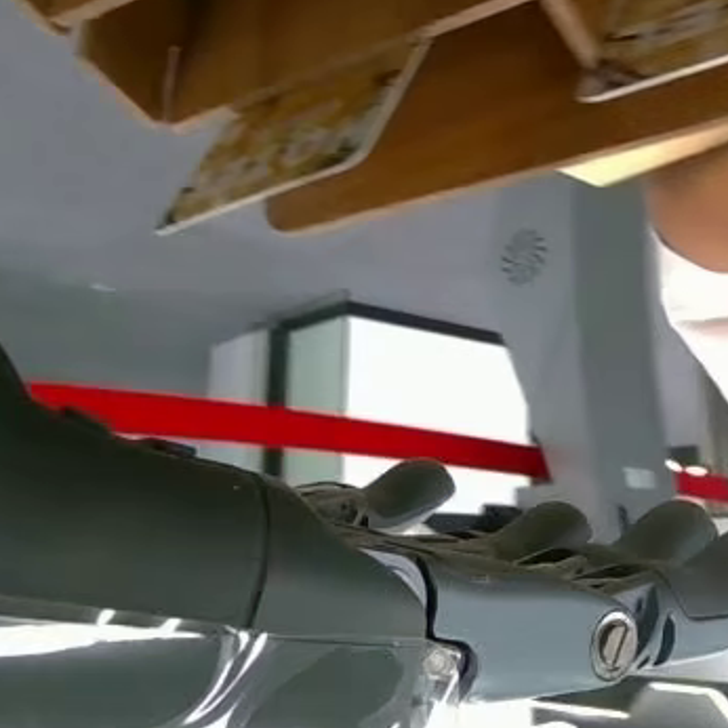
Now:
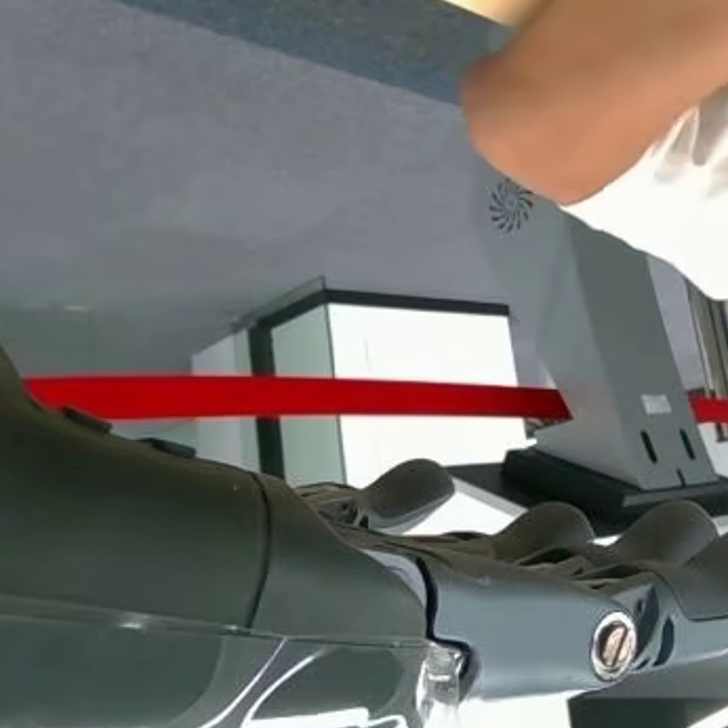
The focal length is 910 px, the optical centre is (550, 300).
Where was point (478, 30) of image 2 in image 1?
hidden
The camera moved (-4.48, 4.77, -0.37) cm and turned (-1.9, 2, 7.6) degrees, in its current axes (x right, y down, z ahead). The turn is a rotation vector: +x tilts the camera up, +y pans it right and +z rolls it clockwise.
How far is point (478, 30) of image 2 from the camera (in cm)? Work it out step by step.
Match in image 1: hidden, so can't triangulate
Depth by eye ≈ 192.8 cm
